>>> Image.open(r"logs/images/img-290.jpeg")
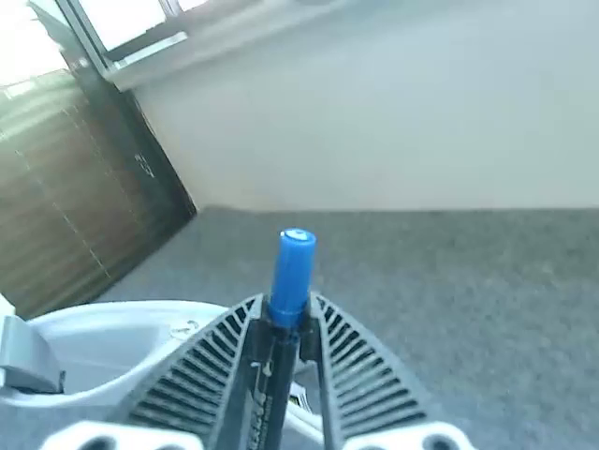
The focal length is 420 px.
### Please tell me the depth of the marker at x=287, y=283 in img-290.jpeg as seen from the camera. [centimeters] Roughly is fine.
12 centimeters

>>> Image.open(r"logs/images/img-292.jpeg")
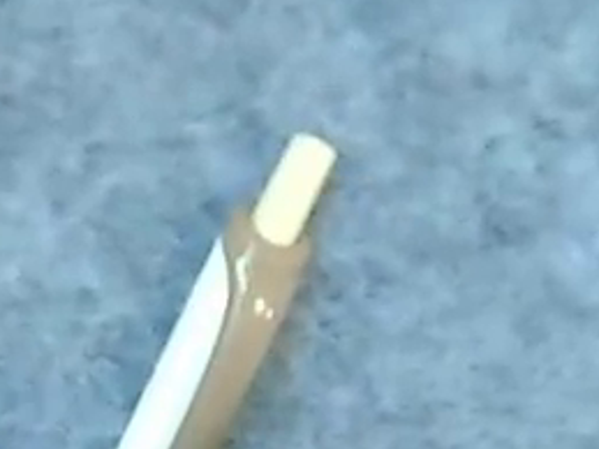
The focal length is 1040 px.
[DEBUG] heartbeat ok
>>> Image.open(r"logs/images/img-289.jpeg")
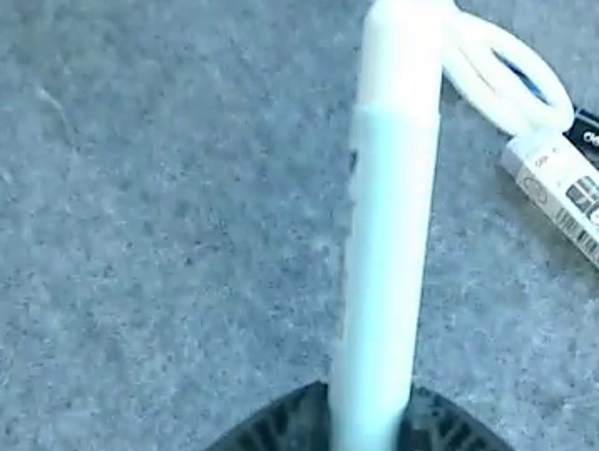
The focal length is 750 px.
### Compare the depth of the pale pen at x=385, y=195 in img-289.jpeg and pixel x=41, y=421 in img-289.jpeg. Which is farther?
pixel x=41, y=421 in img-289.jpeg

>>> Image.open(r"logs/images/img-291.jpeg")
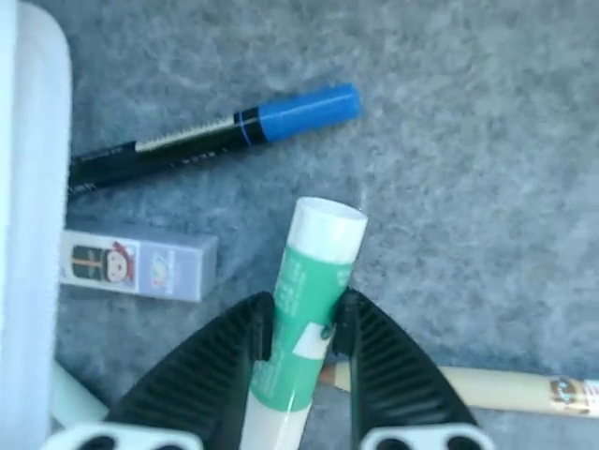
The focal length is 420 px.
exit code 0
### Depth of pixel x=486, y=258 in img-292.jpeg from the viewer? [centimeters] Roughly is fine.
13 centimeters

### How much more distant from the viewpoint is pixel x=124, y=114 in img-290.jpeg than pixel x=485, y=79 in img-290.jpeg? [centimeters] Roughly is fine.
29 centimeters

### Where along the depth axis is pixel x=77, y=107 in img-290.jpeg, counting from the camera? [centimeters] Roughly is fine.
66 centimeters

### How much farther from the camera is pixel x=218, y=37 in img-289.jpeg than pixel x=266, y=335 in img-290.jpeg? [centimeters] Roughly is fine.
15 centimeters

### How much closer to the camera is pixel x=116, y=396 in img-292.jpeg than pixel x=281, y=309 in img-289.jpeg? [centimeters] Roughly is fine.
11 centimeters

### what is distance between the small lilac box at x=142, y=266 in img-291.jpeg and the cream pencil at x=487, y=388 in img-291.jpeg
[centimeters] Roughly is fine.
11 centimeters

